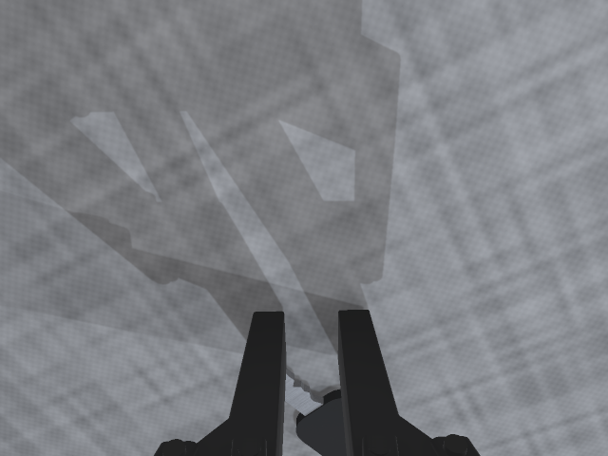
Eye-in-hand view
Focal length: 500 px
[request] Say whether point (458, 60) sits closer to the lens than the key at (317, 417) does.
[reply] Yes.
[request] What's the camera depth reading for point (209, 218) (meters)?
[reply] 0.134 meters.
[request] Please tell me the depth of point (379, 65) as seen from the camera. In meters, please.
[reply] 0.114 meters.
